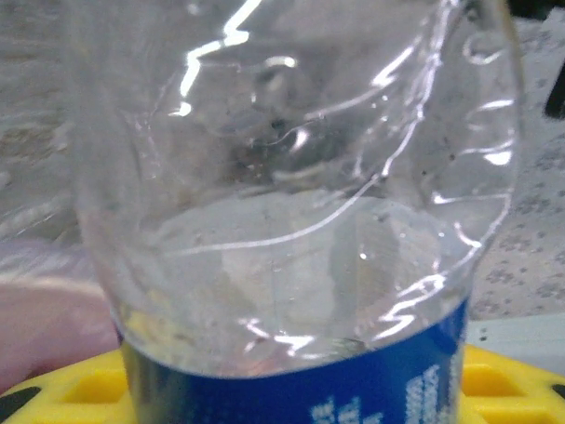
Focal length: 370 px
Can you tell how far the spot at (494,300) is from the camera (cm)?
Approx. 71 cm
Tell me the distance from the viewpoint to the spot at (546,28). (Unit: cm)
Approx. 43 cm
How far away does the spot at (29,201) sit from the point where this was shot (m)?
Approx. 0.41 m
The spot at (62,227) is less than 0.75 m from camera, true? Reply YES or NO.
YES
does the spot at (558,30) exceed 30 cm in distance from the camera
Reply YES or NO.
YES
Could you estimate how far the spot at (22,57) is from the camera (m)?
Approx. 0.47 m
